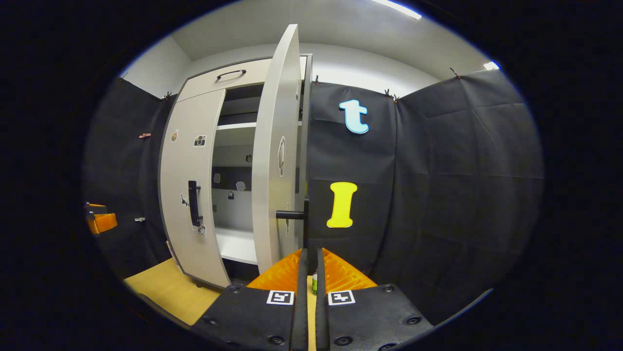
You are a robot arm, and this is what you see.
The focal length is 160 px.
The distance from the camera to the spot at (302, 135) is 0.347 m.
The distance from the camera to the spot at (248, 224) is 0.565 m.
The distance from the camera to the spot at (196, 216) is 0.312 m.
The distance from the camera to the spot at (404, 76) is 0.905 m.
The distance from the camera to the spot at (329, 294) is 0.062 m.
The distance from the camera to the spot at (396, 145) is 0.846 m.
